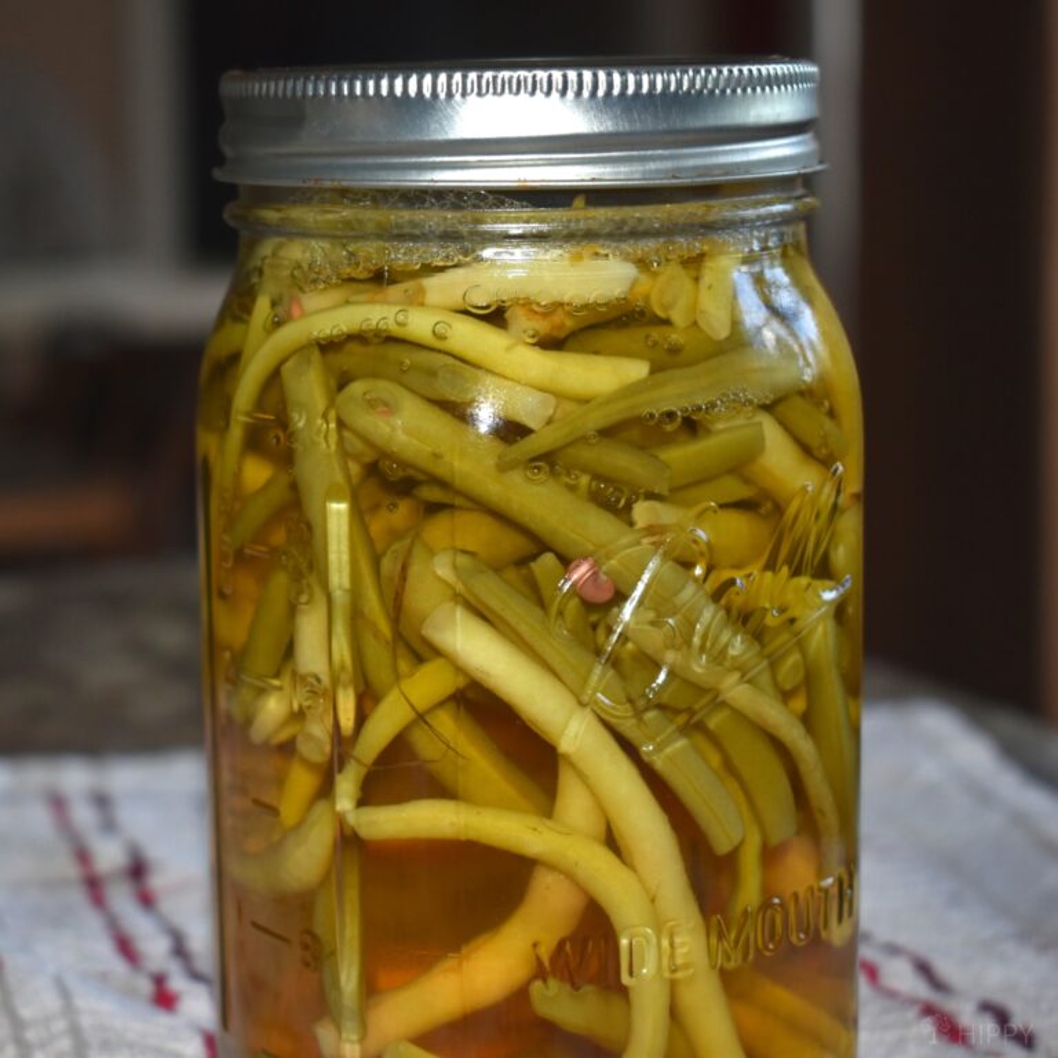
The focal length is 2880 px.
The longest side of the silver metal lid is approximately 8.8 centimeters.
The object referred to as the pickled green bean located at (602, 697) is roughly 6.0 centimeters long.
